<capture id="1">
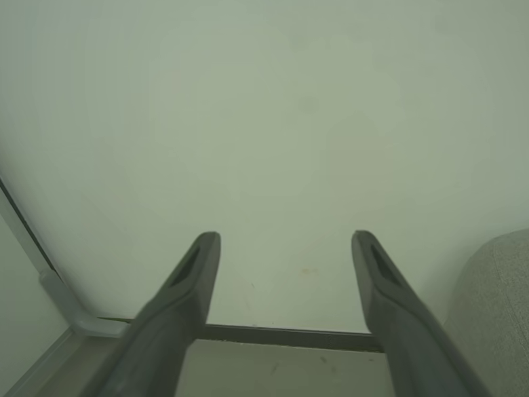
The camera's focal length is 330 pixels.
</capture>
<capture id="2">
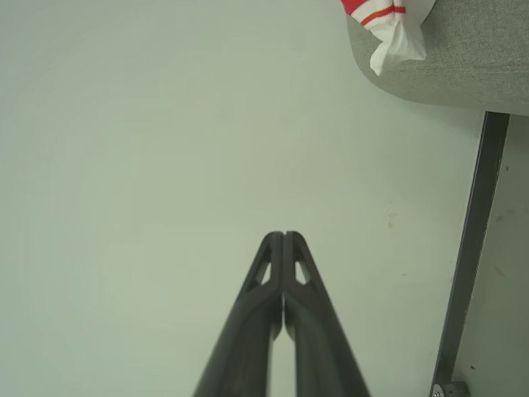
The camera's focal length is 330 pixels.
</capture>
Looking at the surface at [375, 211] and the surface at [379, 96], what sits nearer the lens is the surface at [379, 96].
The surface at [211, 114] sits 52 cm from the camera.
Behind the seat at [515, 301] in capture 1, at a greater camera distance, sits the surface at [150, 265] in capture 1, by 44 cm.
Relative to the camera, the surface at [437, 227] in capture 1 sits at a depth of 48 cm.
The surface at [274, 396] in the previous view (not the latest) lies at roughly 62 cm from the camera.
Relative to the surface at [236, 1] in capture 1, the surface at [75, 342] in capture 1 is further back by 43 cm.
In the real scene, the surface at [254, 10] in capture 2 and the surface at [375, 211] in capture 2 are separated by 38 cm, point to point.
